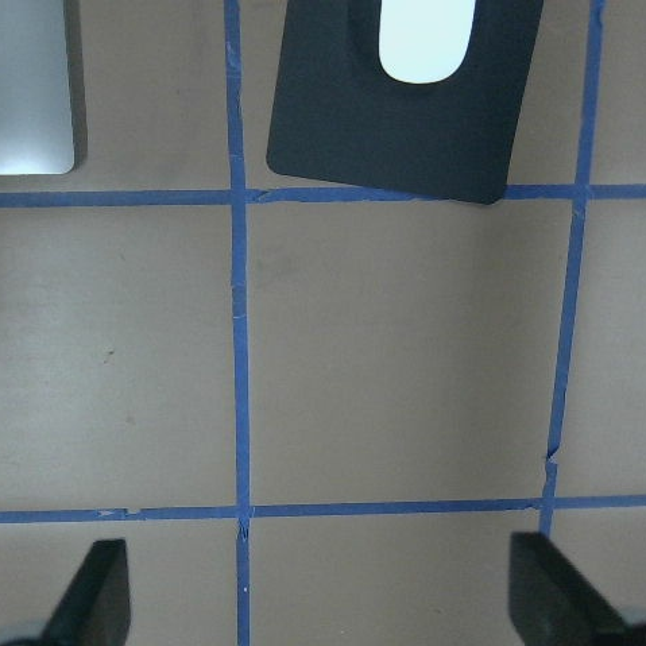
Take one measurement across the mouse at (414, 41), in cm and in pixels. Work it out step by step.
True size: about 5.7 cm
Opposite edges: (378, 41), (468, 41)
Apparent size = 468 - 378 = 90 px
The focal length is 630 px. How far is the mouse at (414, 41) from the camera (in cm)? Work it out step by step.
Depth = focal length * true size / apparent size = 630 * 5.7 / 90 = 39.9 cm
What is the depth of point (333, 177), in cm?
43.1
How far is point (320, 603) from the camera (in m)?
0.51
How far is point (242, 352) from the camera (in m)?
0.46
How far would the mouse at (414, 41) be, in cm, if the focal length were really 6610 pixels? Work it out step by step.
Depth = focal length * true size / apparent size = 6610 * 5.7 / 90 = 418.6 cm
